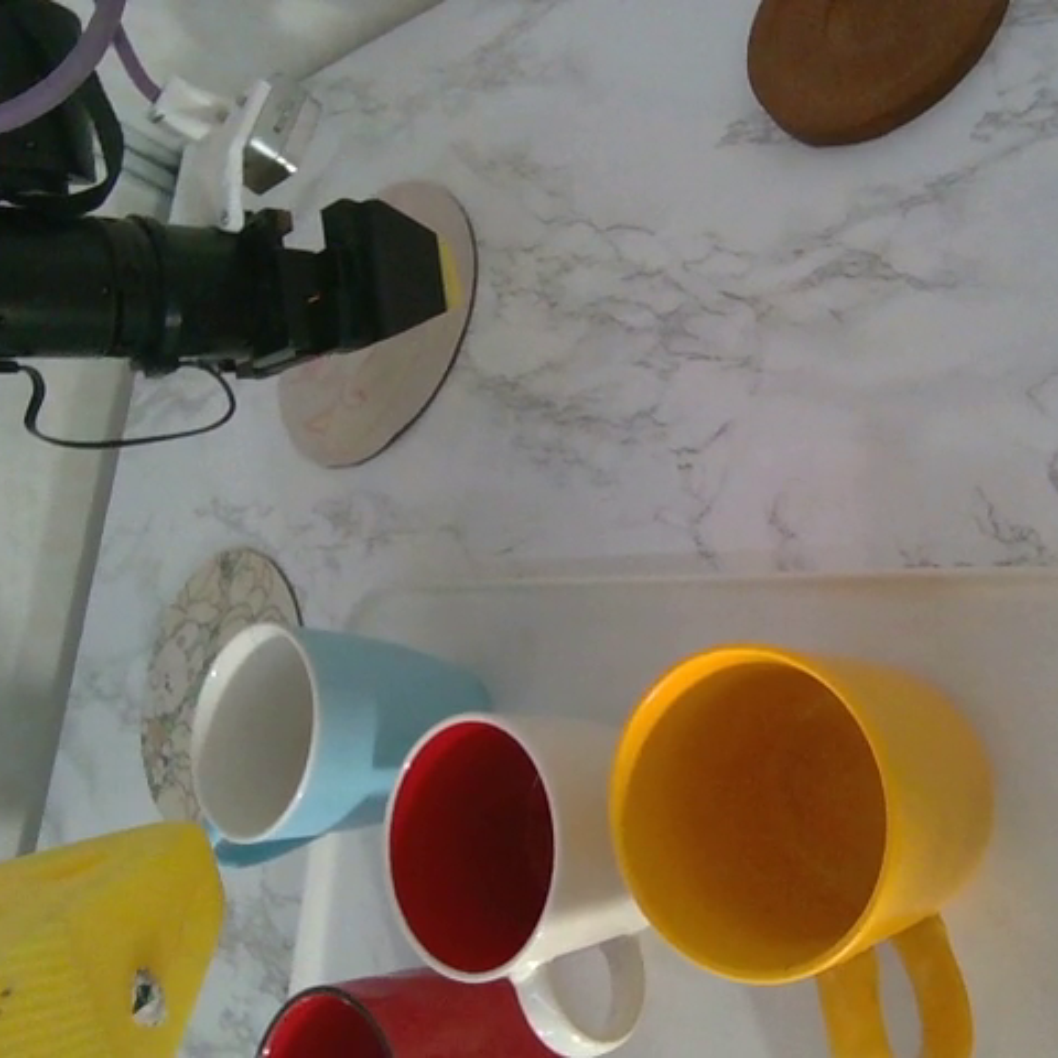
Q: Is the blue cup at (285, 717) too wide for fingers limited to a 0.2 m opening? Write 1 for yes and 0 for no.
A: 0
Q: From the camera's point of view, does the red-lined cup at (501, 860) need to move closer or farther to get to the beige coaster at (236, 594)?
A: farther
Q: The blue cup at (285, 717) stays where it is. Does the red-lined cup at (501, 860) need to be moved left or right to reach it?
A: left
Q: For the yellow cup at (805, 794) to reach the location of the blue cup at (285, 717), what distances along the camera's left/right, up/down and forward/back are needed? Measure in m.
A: 0.208 m left, 0.012 m up, 0.068 m forward
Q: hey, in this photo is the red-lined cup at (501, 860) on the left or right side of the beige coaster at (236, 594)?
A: right
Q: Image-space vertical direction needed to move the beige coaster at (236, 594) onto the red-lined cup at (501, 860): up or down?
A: down
